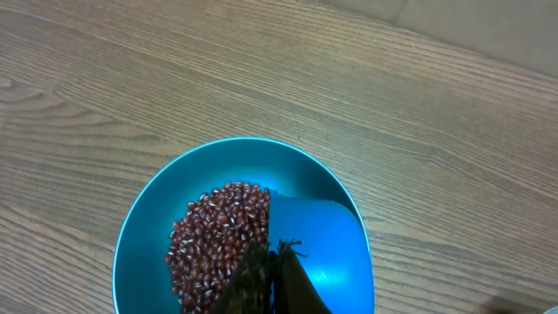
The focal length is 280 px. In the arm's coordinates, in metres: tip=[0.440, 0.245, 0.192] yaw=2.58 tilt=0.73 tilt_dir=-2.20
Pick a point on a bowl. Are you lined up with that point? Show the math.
Bowl: at (266, 161)
Spot straight below the gripper: (264, 248)
Gap right in the picture ≈ -0.002 m
Gap up in the picture ≈ 0.069 m
Picture right, in the arm's axes = (cos(yaw), sin(yaw)) = (cos(2.58), sin(2.58)) = (-0.846, 0.533)
Picture up, in the arm's axes = (-sin(yaw), cos(yaw)) = (-0.533, -0.846)
Move = gap right × picture right + gap up × picture up = -0.002 × (-0.846, 0.533) + 0.069 × (-0.533, -0.846) = (-0.035, -0.059) m
Goal = tip + move = (0.440, 0.245) + (-0.035, -0.059) = (0.405, 0.186) m
Distance to move = √((-0.035)² + (-0.059)²) = 0.069 m
Lined up (within 0.02 m)? 0.069 ≥ 0.02, so no
